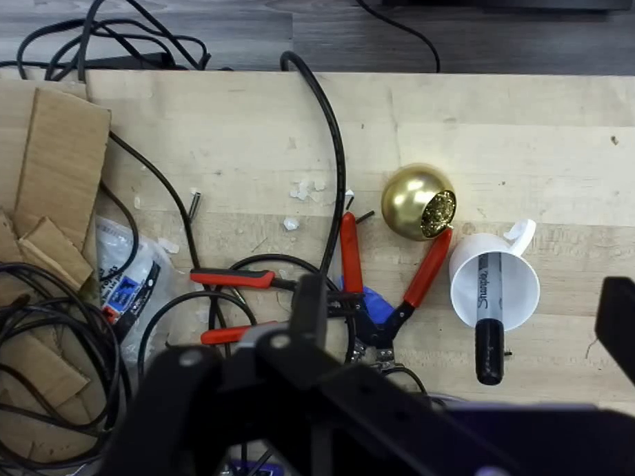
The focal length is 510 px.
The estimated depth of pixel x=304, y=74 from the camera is 46.9 centimeters.
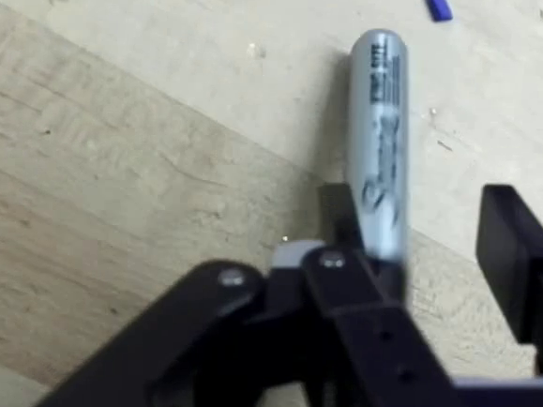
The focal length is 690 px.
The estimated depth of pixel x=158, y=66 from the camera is 22.4 centimeters.
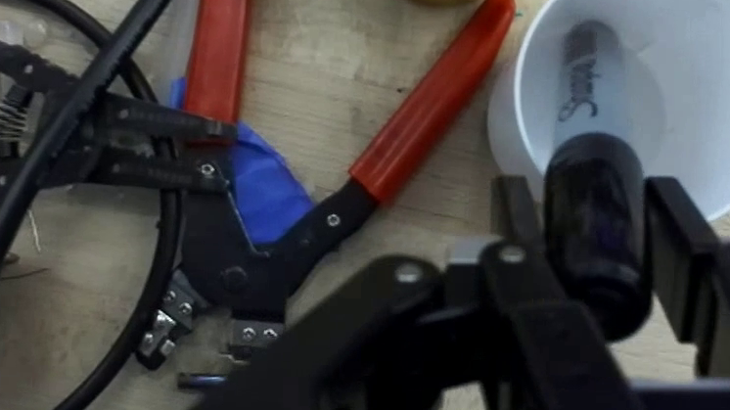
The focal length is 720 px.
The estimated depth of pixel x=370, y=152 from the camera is 24.9 centimeters.
